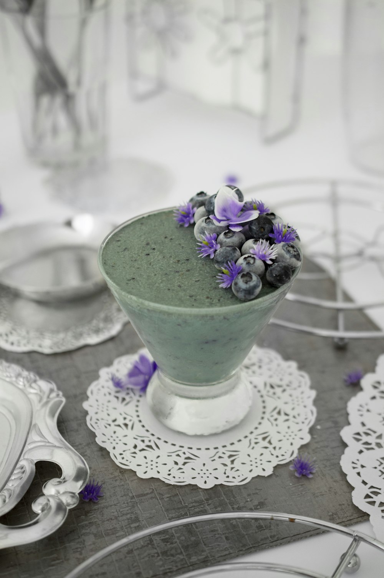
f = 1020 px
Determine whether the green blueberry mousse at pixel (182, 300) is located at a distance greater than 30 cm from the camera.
Yes

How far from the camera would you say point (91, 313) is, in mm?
630 mm

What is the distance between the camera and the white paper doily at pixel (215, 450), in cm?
52.6 cm

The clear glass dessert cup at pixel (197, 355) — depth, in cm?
49.6 cm

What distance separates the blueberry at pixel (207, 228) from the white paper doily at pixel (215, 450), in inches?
4.6 in

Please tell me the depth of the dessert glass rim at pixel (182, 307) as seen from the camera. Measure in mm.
470 mm

